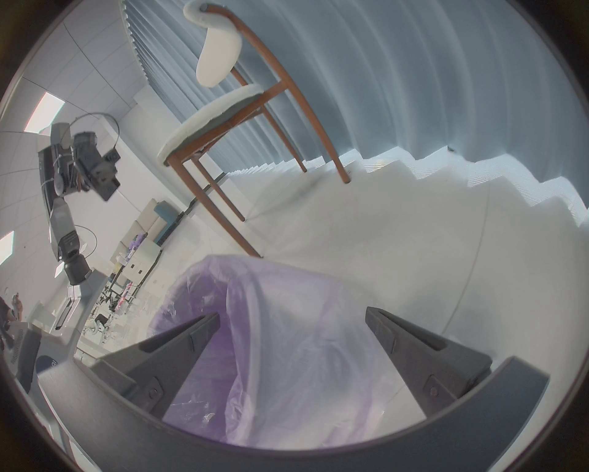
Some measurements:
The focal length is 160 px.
the spot at pixel (391,105)/the spot at pixel (368,101) farther from lens: The spot at pixel (368,101).
depth at the spot at pixel (406,187): 372 mm.
the spot at pixel (181,204)/the spot at pixel (188,141) farther from lens: The spot at pixel (181,204).
the spot at pixel (304,128) camera distance: 662 mm.
the spot at pixel (272,163) camera distance: 1321 mm.
straight-line distance the spot at pixel (304,128) to the spot at pixel (368,101): 352 mm.
d(the spot at pixel (406,187), the spot at pixel (391,105)): 245 mm.
